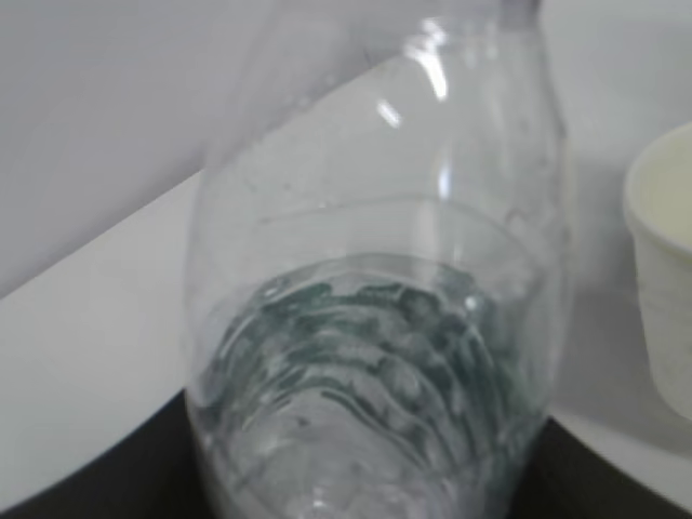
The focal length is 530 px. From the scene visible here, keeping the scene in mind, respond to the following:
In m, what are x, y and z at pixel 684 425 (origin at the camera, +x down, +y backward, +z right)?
(0.070, -0.204, 0.129)

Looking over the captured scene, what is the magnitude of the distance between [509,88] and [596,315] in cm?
21.6

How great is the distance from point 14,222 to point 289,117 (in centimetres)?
20.2

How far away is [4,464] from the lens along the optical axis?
0.824 ft

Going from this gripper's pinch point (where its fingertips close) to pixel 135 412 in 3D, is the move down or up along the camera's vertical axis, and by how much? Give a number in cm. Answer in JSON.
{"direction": "down", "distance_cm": 5.1}

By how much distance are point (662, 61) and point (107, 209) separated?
0.424 meters

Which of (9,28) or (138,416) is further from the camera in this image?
(9,28)

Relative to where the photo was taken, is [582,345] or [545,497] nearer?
[545,497]

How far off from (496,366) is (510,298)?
40 millimetres

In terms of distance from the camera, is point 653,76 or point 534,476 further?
point 653,76

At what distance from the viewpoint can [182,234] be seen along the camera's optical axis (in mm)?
361

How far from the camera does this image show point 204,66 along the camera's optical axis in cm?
39.7

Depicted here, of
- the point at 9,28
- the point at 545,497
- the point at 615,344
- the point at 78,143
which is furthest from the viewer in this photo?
the point at 78,143

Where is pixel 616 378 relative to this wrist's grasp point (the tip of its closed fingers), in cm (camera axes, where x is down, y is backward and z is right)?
(2.5, -10.3, 11.0)

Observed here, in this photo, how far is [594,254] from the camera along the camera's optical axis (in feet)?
0.904

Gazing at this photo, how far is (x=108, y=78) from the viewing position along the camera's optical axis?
35.0 cm

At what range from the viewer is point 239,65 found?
0.418 metres

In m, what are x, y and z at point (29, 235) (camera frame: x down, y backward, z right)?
(-0.004, -0.351, -0.207)

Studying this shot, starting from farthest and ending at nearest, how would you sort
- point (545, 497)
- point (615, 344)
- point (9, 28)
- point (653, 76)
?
1. point (653, 76)
2. point (9, 28)
3. point (615, 344)
4. point (545, 497)

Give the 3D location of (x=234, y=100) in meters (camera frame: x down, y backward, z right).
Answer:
(-0.111, -0.419, -0.088)

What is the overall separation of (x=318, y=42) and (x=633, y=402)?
0.344 metres

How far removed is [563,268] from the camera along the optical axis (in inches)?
10.63

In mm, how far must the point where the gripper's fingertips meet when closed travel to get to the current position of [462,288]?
160

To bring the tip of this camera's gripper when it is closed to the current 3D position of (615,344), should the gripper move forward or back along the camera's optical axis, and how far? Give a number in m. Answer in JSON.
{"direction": "forward", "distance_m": 0.115}

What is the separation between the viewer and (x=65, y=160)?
0.350 metres

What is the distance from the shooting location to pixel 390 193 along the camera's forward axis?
0.337 metres

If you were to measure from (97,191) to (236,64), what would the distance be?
0.142 m
